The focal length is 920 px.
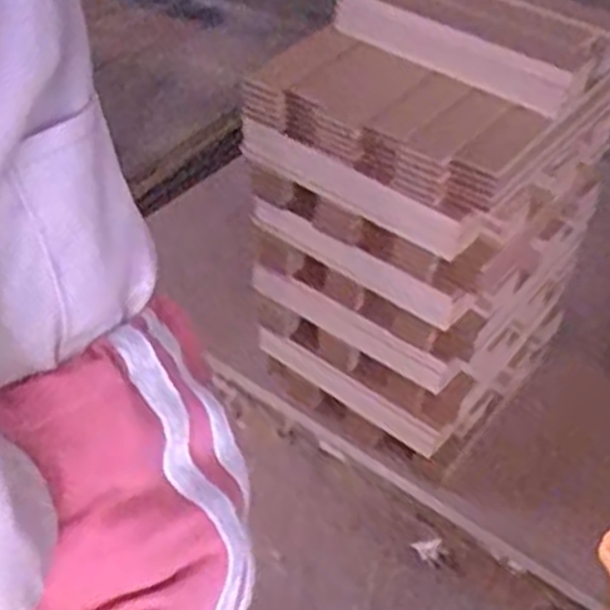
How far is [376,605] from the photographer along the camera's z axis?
2.602 ft

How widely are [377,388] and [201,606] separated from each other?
37.6cm

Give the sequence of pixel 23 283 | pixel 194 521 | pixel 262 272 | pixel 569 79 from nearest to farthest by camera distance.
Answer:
pixel 23 283
pixel 194 521
pixel 569 79
pixel 262 272

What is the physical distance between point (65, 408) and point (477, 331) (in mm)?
374

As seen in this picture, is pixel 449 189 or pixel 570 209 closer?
pixel 449 189

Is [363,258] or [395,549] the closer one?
[363,258]

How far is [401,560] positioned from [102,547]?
519 mm

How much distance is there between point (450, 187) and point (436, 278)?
62 millimetres

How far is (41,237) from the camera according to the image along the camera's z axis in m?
0.222

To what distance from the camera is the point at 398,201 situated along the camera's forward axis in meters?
0.511

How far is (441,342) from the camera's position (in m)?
0.571

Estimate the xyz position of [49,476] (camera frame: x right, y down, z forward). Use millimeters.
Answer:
(-66, 45, 238)

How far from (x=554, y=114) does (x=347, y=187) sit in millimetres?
120

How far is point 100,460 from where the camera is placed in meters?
0.244

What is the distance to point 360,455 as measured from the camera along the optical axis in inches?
27.01

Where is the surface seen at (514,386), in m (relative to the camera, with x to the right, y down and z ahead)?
(0.155, 0.060, 0.688)

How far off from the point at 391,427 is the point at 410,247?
16.1 cm

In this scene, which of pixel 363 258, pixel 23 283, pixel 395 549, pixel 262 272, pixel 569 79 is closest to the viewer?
pixel 23 283

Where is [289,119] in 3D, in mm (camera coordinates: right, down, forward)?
(-9, -108, 534)

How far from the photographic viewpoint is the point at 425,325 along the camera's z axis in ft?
1.857

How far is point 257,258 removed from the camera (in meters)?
0.639

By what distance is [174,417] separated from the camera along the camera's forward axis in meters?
0.261

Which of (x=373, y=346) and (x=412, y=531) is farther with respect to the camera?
(x=412, y=531)
